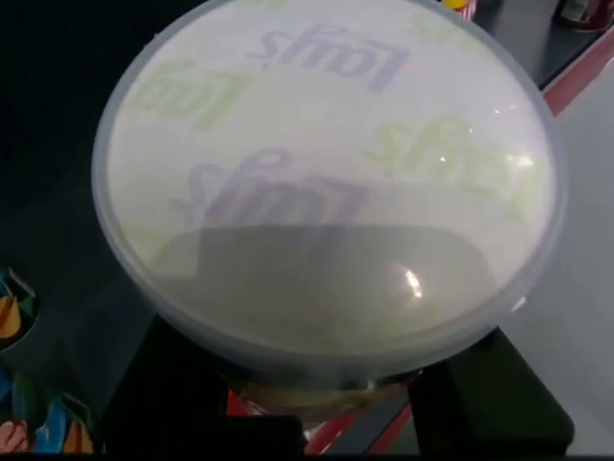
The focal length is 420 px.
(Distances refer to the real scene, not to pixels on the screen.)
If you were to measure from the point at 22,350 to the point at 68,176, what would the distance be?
0.20 m

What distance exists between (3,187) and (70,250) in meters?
0.11

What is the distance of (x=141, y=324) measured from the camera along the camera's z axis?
0.33m

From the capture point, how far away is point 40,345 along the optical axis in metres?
0.32

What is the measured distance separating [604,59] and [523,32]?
10.1 cm

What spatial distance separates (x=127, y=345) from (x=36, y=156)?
0.24 meters

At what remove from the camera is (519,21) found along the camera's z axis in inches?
22.66

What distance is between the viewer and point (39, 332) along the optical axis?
325 millimetres

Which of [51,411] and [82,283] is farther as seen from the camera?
[82,283]

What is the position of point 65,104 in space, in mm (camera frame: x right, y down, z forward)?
(-246, -129, 410)

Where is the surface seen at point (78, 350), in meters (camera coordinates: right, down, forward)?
(-0.180, 0.095, 0.314)

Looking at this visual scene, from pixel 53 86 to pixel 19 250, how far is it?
6.44 inches

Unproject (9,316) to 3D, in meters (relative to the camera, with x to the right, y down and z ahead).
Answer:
(-0.230, 0.067, 0.305)

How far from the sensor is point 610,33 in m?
0.54

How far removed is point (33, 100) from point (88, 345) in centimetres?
24.8

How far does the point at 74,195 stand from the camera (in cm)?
42.2

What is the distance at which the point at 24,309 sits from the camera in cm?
31.9

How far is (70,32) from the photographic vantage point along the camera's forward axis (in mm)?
385

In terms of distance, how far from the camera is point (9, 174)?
1.320 ft
